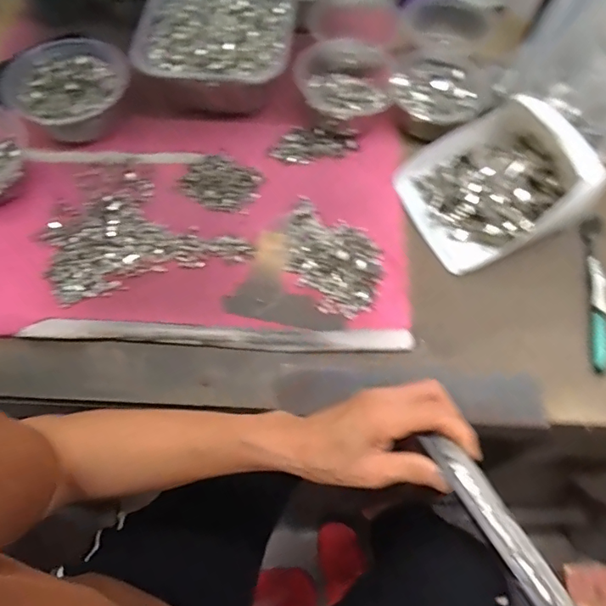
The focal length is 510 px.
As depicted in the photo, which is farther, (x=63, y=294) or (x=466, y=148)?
(x=466, y=148)

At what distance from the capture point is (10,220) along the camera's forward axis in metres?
0.56

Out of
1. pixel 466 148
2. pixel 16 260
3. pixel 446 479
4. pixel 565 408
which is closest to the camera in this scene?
pixel 446 479

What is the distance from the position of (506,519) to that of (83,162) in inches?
22.03

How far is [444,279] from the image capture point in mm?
531

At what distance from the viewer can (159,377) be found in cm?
48.9

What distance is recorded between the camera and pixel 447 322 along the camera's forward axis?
0.51 m

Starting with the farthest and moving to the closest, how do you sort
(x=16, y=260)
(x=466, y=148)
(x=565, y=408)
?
(x=466, y=148) > (x=16, y=260) > (x=565, y=408)

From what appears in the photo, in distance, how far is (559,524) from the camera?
919mm

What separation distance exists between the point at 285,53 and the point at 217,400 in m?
0.40

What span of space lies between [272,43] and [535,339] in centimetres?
43.7

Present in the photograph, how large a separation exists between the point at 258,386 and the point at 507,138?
1.326 ft

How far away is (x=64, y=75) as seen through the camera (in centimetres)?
60.8

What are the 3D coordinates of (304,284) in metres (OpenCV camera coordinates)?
(0.001, -0.019, 0.521)

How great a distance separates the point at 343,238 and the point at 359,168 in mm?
107

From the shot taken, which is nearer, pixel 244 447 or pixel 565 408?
pixel 244 447

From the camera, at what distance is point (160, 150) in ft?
1.97

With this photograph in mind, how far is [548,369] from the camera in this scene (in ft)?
1.62

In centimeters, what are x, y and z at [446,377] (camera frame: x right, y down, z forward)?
(14.1, 7.3, 49.2)

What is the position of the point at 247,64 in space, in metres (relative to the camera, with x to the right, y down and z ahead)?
(-0.063, -0.271, 0.575)

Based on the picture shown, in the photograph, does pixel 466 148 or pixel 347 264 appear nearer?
pixel 347 264

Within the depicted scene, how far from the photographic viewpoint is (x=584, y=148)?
51.4 centimetres
